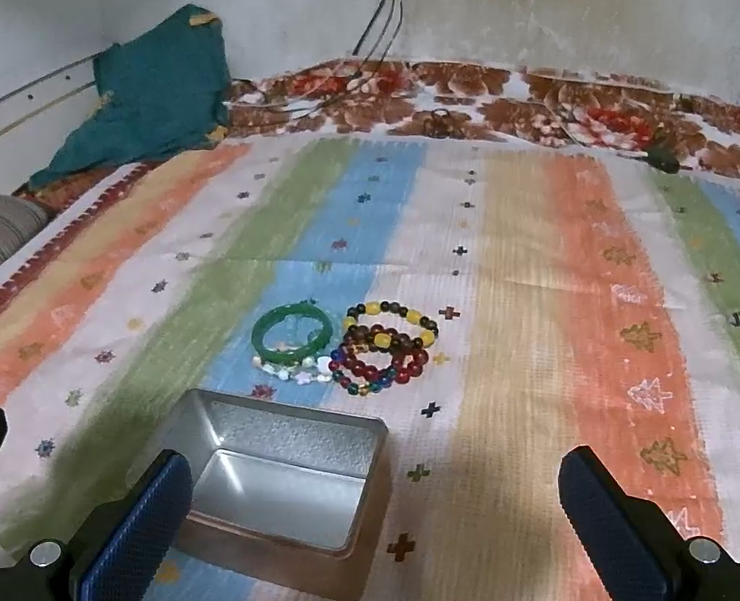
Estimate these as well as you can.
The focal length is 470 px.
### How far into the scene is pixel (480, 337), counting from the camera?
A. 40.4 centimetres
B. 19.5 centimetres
A.

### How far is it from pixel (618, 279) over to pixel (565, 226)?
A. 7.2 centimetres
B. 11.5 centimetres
B.

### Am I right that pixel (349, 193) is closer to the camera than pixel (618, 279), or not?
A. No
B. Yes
A.

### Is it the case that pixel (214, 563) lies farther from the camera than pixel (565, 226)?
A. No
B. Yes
A.

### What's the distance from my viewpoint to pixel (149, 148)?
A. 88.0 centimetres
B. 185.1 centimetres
A.

